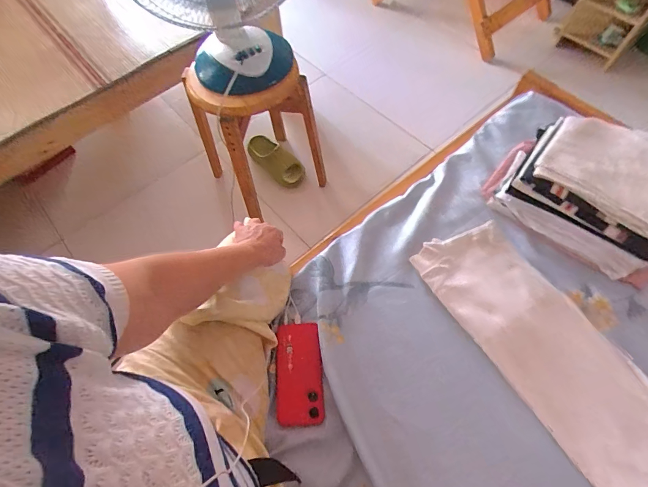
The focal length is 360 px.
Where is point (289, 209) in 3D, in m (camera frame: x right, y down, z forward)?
(-0.177, -0.174, 1.845)

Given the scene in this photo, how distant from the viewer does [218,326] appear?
0.546 metres

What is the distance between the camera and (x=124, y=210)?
4.460ft

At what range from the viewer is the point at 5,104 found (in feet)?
3.324

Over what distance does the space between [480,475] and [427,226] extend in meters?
0.448

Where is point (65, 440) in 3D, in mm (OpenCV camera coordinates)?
(-152, 116, 210)

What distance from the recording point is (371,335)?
0.659 metres

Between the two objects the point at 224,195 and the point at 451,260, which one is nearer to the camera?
the point at 451,260

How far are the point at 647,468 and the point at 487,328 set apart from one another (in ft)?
0.946

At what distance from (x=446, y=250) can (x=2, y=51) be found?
54.99 inches

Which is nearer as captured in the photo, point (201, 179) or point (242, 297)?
point (242, 297)

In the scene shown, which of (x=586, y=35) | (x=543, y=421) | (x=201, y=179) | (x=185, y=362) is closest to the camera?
(x=185, y=362)

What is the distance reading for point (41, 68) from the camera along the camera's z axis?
3.419ft

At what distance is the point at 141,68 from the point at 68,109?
0.816 feet

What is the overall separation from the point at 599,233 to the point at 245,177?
86.6 cm

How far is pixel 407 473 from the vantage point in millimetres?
568

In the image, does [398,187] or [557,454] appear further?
[398,187]

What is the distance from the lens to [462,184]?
812 millimetres

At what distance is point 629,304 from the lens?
2.164 ft

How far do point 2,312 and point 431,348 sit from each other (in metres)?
0.612

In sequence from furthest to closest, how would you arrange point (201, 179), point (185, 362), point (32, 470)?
point (201, 179)
point (185, 362)
point (32, 470)

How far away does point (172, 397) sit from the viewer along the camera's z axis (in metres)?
0.305

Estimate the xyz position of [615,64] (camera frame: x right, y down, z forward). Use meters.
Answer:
(1.276, -0.781, 1.557)
